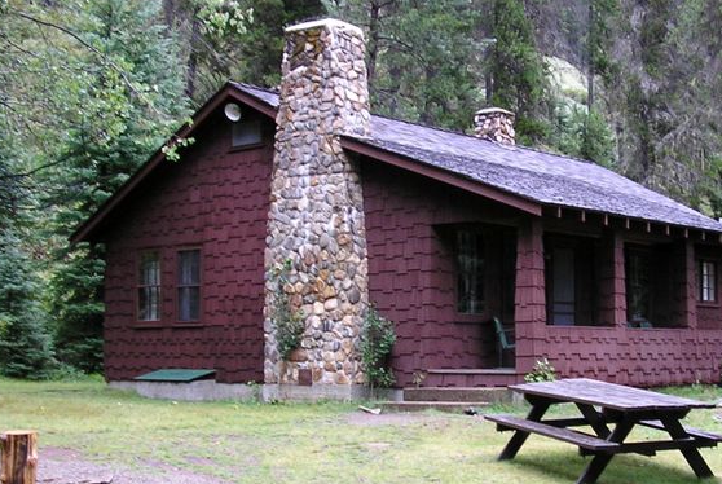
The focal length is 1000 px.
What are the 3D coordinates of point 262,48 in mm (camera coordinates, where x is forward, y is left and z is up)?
(28996, 2868, 5612)

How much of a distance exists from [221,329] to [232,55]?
59.5ft

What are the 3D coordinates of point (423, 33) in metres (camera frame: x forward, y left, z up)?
(28.49, -1.80, 5.98)

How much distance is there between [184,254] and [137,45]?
6.23m

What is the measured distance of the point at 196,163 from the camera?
1818cm

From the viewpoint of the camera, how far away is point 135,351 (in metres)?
18.9

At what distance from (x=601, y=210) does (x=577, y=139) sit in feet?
66.7

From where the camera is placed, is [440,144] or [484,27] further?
[484,27]

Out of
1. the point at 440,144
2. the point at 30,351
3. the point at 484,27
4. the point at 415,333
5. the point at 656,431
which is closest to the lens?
the point at 656,431

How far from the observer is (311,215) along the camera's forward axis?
15.8 metres

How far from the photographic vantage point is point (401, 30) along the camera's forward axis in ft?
93.7

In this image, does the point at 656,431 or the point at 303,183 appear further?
the point at 303,183

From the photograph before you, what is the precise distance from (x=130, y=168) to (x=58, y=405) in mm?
8617

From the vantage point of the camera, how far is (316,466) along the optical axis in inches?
363

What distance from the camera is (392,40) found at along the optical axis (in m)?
28.5

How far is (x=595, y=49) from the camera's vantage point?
3689cm

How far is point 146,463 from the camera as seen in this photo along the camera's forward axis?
9.13m

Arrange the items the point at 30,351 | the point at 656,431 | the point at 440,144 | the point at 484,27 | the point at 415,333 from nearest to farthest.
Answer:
the point at 656,431
the point at 415,333
the point at 440,144
the point at 30,351
the point at 484,27

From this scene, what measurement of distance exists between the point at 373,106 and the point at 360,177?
15133 mm

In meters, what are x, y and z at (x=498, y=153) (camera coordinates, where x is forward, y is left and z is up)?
(19.37, -2.69, 1.73)

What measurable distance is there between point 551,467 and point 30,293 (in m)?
14.9

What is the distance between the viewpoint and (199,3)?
13208mm

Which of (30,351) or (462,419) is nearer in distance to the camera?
(462,419)
